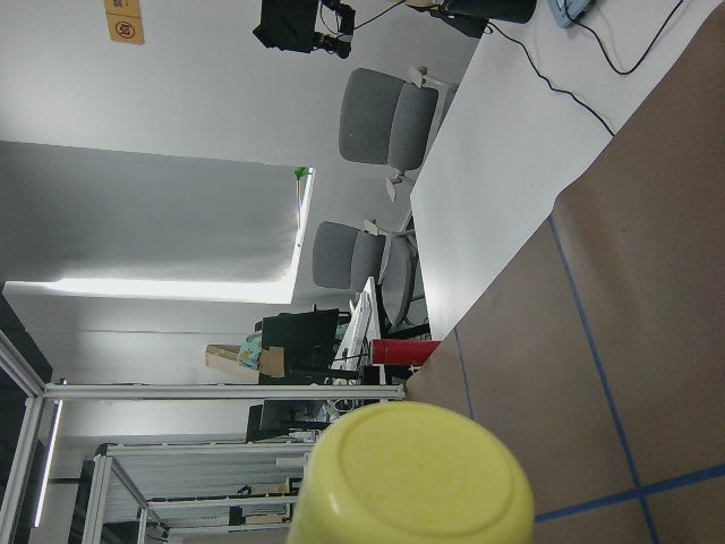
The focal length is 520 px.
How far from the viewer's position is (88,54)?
8.515ft

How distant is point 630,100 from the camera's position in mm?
792

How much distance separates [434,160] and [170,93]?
6.108 ft

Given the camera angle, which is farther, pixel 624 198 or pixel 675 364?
pixel 624 198

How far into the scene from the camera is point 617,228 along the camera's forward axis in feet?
2.147

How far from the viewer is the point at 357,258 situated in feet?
10.344

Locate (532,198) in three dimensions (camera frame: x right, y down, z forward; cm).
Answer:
(33.9, -14.3, 105.0)

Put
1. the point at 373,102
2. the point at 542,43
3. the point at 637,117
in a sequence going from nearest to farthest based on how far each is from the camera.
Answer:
the point at 637,117 < the point at 542,43 < the point at 373,102

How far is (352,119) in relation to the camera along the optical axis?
2.467 metres

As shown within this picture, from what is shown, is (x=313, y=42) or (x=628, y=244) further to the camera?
(x=313, y=42)

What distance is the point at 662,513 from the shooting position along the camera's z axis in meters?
0.567

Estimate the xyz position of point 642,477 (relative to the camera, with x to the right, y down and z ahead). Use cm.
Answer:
(31.9, 23.8, 59.8)

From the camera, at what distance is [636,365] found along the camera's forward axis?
61.5 centimetres

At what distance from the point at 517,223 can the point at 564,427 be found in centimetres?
48.6

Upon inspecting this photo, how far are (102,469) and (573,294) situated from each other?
167.2 centimetres

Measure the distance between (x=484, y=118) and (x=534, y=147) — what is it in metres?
0.263

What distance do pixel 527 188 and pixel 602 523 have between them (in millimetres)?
638

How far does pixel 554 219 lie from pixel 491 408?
1.239 feet

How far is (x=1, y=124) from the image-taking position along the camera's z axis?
9.473 feet

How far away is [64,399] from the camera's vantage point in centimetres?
126.1

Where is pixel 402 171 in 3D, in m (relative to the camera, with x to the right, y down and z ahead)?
(0.191, -0.484, 2.571)

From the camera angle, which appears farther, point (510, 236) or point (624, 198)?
point (510, 236)

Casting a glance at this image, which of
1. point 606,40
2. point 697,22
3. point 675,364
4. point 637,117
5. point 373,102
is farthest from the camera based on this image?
point 373,102
